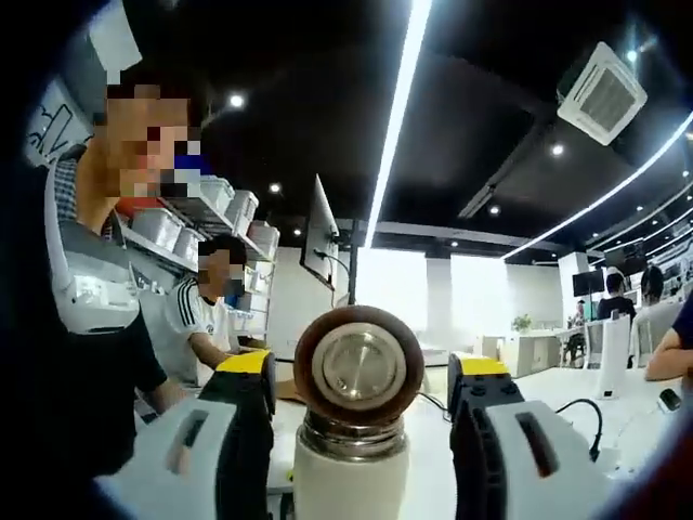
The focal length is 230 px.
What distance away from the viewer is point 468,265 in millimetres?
4825

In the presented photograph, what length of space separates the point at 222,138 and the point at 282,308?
128.87 inches

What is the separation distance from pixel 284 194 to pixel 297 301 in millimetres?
2083

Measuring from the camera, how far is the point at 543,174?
7.689 ft

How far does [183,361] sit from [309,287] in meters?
3.88

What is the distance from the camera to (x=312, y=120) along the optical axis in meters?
2.19

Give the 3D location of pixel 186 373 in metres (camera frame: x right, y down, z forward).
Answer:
(-0.686, 0.481, 0.615)

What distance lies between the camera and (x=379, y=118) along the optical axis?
2.12 m

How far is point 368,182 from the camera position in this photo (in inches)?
125.96

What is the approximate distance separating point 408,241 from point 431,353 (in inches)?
129.05

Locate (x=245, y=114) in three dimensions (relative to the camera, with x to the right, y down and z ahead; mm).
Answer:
(-1310, -1581, 2032)

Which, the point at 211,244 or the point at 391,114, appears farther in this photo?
the point at 391,114

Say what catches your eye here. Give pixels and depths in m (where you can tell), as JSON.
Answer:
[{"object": "round brown lid", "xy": [358, 374]}, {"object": "monitor", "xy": [322, 232], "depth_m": 0.865}]

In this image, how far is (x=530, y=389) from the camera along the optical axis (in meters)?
0.49

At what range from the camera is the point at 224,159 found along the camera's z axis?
9.004ft

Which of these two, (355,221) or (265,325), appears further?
(265,325)

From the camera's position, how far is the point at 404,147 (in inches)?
100.55

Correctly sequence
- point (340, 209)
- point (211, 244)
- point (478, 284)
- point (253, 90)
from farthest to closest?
point (478, 284) → point (340, 209) → point (253, 90) → point (211, 244)
